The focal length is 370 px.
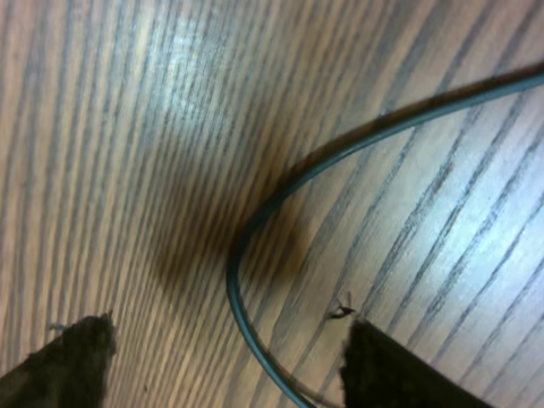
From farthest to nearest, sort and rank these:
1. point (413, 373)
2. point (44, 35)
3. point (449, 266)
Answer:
point (449, 266), point (44, 35), point (413, 373)

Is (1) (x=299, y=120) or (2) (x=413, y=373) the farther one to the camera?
(1) (x=299, y=120)

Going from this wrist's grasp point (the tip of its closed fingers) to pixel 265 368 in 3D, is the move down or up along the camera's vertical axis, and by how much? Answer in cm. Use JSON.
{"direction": "down", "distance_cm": 2.5}

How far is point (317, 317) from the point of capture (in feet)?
0.418

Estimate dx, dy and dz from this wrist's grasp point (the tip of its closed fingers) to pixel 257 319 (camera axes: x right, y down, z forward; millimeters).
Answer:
(5, 6, 34)

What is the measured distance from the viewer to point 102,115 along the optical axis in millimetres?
105

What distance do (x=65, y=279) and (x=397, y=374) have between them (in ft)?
0.372

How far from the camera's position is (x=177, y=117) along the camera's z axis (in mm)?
105

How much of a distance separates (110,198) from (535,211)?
126 mm

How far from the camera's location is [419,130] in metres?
0.104

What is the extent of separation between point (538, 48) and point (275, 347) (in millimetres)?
116

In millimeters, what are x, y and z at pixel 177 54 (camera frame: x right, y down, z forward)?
(-26, -41, 98)

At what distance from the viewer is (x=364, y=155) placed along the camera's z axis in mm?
107

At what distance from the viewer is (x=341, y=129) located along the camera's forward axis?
0.343ft

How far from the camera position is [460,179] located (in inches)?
4.27

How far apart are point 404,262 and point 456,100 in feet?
0.161

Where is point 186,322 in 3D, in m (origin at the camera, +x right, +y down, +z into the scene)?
(-0.031, 0.043, 0.131)

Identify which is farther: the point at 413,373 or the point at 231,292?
the point at 231,292

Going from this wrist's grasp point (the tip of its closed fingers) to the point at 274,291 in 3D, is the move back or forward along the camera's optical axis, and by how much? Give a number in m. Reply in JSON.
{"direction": "forward", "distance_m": 0.030}

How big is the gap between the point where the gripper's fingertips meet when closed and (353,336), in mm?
30

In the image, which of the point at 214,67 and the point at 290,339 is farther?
the point at 290,339

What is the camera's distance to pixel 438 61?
9.8 centimetres

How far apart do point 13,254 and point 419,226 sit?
139 millimetres

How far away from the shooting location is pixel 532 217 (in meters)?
0.112

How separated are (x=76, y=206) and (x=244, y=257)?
0.192 feet

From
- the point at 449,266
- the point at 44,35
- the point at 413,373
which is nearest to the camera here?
the point at 413,373

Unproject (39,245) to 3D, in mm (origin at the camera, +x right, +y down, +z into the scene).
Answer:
(-83, 15, 122)
